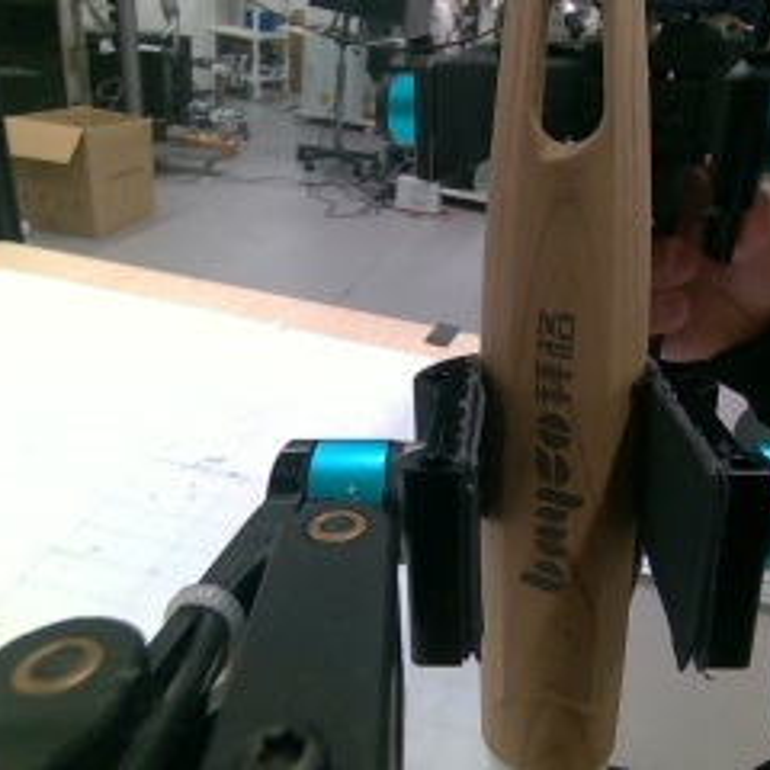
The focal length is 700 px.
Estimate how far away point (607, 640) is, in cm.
9.6
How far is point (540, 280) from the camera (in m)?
0.083
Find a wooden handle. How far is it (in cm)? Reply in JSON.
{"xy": [569, 242], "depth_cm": 8.1}
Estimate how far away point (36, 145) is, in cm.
224.5
